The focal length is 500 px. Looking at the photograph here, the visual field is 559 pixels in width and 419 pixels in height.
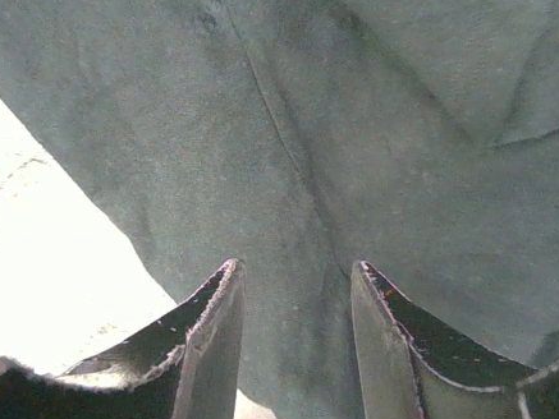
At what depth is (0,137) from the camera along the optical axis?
0.675 ft

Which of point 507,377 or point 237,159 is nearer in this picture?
point 507,377

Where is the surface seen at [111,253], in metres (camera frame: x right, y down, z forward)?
(-0.073, 0.019, 0.221)

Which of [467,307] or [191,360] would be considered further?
[467,307]

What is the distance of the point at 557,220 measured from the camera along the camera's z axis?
0.210 m

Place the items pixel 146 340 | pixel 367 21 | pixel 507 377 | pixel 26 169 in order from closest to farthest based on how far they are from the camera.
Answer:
1. pixel 507 377
2. pixel 146 340
3. pixel 367 21
4. pixel 26 169

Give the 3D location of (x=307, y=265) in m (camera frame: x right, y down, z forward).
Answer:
(0.012, 0.024, 0.214)

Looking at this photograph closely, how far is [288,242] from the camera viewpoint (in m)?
0.211

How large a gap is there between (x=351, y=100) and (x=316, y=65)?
0.064 ft

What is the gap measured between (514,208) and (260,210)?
108 millimetres

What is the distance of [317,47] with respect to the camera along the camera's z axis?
19.5cm

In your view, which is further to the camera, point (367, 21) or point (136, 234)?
point (136, 234)

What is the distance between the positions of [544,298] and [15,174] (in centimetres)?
23.5

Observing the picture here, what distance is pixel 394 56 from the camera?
193 mm

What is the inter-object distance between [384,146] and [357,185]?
2.0 centimetres

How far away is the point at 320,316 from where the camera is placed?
0.219 metres

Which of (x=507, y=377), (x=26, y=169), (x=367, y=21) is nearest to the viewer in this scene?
(x=507, y=377)

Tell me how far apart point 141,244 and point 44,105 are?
0.222 feet

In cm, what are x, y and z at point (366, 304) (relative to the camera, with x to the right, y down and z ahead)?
(2.0, 2.2, 11.5)

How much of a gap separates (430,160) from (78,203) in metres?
0.147

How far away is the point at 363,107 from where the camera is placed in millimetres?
200

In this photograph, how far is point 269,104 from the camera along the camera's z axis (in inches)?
7.85

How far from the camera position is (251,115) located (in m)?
0.201
